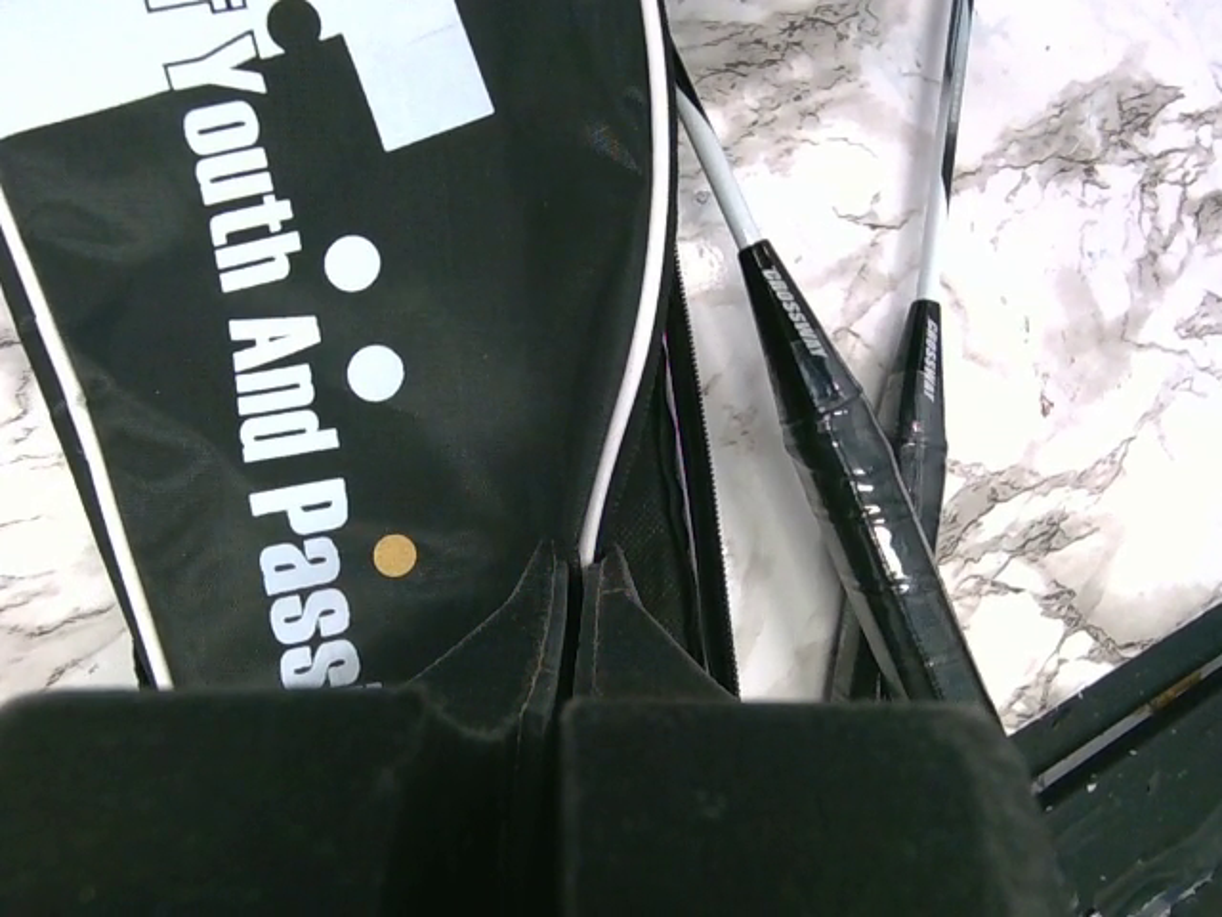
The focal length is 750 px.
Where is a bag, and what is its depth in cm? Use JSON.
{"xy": [340, 285], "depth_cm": 16.8}
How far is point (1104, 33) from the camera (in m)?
0.29
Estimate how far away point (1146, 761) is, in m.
0.30
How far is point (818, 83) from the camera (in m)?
0.25
